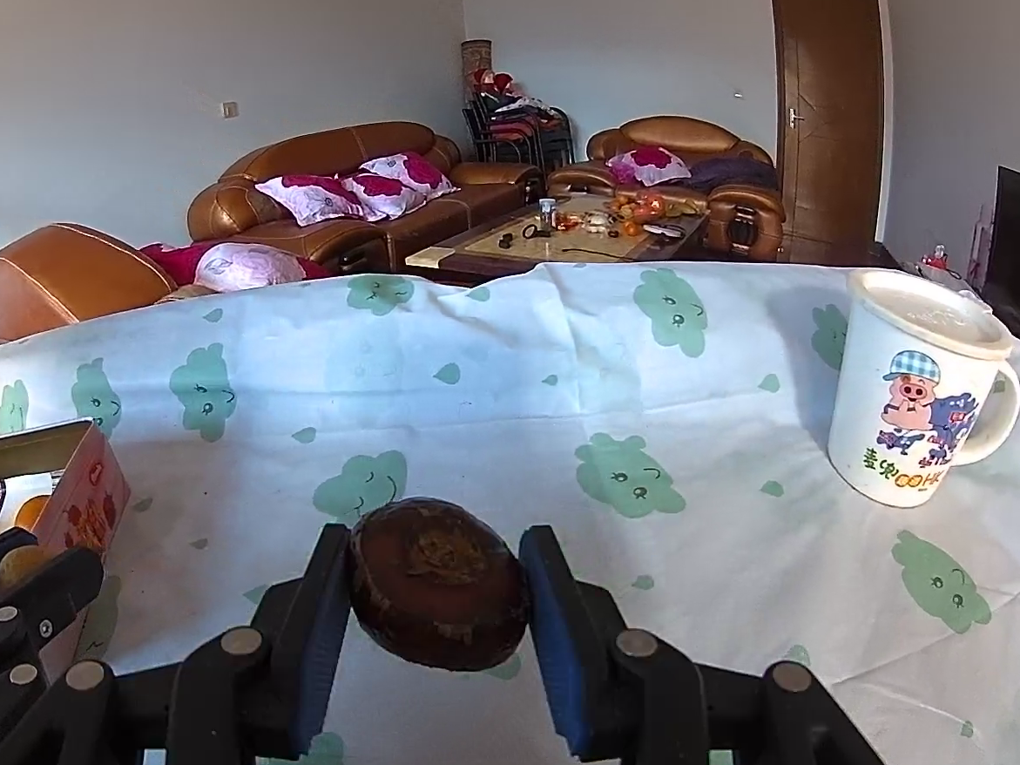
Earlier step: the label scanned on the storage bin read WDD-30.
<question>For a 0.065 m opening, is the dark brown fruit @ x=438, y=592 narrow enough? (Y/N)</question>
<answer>Y</answer>
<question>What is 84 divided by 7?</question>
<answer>84 divided by 7 is 12.</answer>
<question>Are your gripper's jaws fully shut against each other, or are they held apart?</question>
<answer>They are held apart, closed around a dark brown object.</answer>
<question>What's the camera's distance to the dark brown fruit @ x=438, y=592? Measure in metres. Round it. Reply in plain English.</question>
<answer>The depth is 0.10 m.</answer>
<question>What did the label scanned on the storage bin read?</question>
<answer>It read WDD-30.</answer>
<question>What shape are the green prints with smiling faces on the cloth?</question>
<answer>They are shaped like puffy clouds.</answer>
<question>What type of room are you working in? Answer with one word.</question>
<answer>Lounge</answer>
